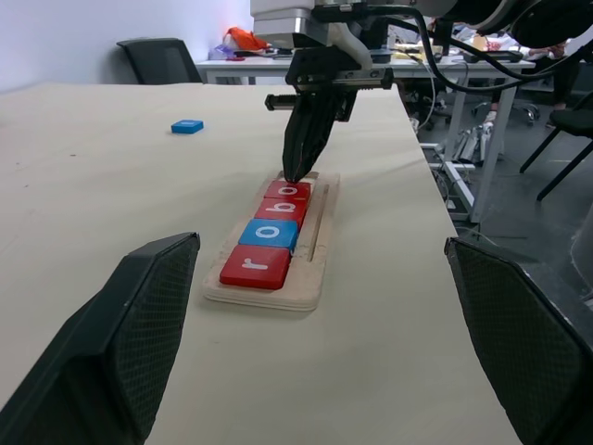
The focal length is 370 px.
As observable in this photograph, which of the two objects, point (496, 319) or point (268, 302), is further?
point (268, 302)

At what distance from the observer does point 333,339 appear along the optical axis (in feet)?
0.531

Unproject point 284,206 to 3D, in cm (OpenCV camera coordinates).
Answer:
(-0.8, -1.3, 25.4)

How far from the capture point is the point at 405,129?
0.452 metres

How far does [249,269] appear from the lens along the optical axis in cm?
18.9

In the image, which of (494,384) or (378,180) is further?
(378,180)

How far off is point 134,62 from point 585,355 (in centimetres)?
113.7

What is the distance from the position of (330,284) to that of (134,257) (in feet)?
0.433

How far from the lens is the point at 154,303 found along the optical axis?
7.0 centimetres

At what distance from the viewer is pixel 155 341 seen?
0.071 metres

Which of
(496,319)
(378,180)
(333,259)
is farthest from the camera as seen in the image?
(378,180)

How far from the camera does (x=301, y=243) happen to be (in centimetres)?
21.8

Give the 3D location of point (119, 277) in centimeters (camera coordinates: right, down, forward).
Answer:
(-3.4, 1.0, 7.0)

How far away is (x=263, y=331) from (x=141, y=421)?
0.337 ft

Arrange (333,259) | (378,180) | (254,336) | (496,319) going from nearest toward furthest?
(496,319) → (254,336) → (333,259) → (378,180)

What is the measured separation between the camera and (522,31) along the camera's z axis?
30.1 cm

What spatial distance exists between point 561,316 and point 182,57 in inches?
53.02

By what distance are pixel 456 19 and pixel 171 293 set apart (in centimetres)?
33.5

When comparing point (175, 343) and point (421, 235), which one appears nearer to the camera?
point (175, 343)

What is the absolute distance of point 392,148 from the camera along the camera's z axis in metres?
0.391

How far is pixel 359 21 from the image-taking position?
236 mm

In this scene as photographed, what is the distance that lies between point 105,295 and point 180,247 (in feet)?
0.083

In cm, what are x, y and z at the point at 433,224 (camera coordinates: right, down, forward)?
(9.4, 0.0, 25.0)
